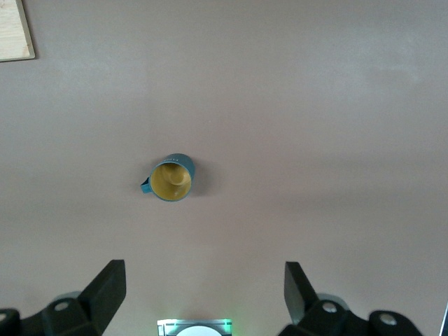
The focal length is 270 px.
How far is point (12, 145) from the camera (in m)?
0.594
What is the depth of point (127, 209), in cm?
63.8
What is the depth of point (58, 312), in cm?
10.1
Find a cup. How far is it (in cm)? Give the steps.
Pixel: (170, 180)
Endpoints: (158, 197), (188, 156)
Apparent size = √((188 - 158)² + (197 - 156)²) = 51 px
Physical size ≈ 11.0 cm
Distance from the camera = focal length · physical size / apparent size = 270 · 11.0 / 51 = 58.2 cm
